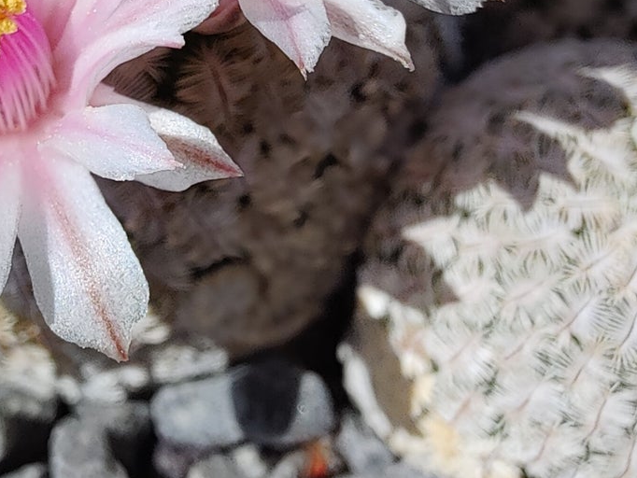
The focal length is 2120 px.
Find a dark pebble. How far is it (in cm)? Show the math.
Location: (246, 407)
Opposite edges: (153, 414), (331, 401)
Size in pixels = √((331 − 153)² + (414 − 401)²) = 178 px
Actual size ≈ 1.0 cm
Depth = focal length × actual size / size in pixels = 2120 × 1.0 / 178 = 11.9 cm
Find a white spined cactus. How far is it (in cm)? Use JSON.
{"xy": [606, 292], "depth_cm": 10.7}
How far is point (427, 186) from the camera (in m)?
0.113
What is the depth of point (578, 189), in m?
0.109
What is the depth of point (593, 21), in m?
0.130
